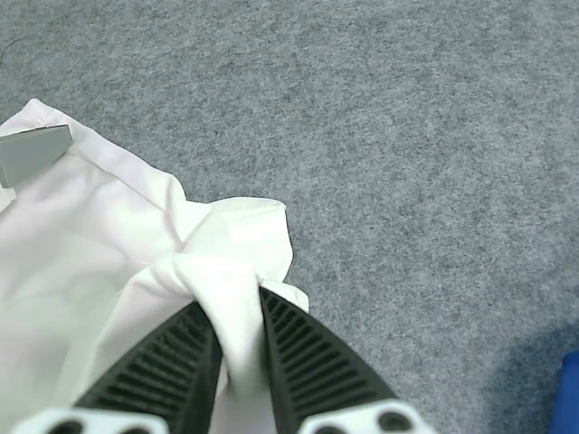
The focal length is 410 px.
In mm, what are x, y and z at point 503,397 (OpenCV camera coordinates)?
(98, 85, 193)

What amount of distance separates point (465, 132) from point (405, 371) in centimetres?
14.4

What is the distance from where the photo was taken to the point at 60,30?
31.6cm

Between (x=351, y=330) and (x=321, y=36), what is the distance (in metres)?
0.202

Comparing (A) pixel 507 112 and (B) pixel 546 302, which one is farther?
(A) pixel 507 112

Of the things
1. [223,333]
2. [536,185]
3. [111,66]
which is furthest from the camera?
[111,66]

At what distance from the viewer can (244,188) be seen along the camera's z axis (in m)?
0.247

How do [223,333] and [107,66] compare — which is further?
[107,66]

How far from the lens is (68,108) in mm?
285

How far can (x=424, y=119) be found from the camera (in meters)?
0.254

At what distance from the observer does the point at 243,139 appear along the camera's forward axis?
261 millimetres

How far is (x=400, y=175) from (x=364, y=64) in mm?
87

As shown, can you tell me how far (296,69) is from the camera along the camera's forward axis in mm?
279

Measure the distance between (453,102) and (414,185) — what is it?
6.4 cm

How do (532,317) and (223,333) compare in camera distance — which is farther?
(532,317)

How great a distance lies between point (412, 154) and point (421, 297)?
0.087m

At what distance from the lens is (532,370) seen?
0.196 meters

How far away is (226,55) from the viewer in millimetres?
290

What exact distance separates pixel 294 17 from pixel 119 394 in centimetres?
28.3

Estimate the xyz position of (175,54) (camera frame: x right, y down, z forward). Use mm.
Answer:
(-87, -117, 295)

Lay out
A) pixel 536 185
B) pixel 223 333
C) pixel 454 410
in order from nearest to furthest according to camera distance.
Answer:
pixel 223 333
pixel 454 410
pixel 536 185

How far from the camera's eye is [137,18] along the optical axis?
31.3 centimetres

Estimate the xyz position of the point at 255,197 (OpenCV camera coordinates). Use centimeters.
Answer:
(-2.4, -1.2, 24.3)
